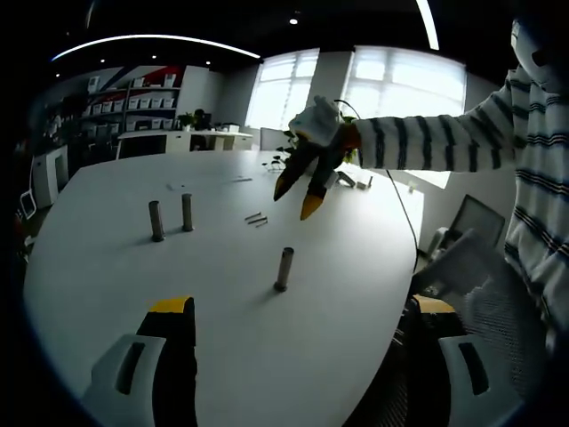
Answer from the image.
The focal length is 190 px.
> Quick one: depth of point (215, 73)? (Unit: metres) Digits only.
3.763
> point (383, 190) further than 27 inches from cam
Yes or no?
Yes.
